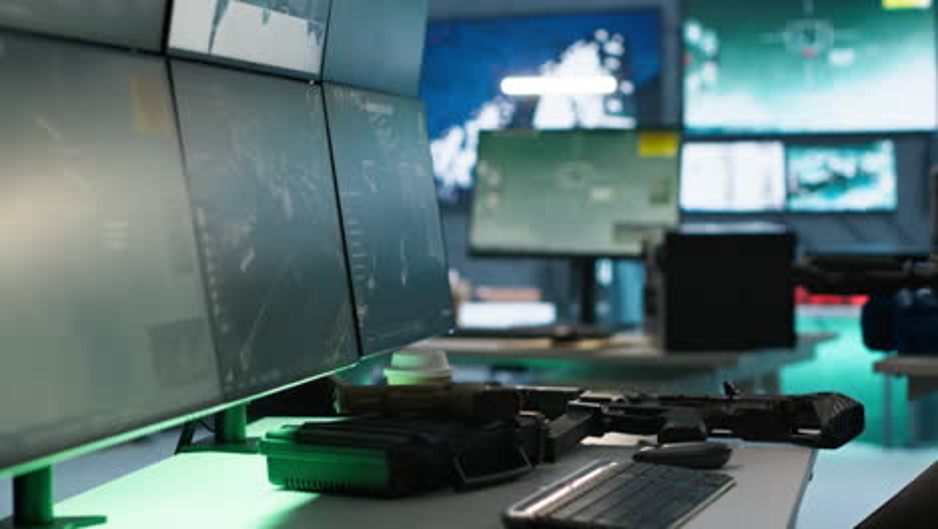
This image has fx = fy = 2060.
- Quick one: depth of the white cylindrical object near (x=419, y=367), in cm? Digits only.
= 269.4
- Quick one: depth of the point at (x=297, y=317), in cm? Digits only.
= 241.9
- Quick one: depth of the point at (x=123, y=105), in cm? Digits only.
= 213.2
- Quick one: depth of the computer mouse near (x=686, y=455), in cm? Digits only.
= 244.6
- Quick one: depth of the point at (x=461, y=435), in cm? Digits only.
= 234.0
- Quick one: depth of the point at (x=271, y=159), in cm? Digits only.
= 241.2
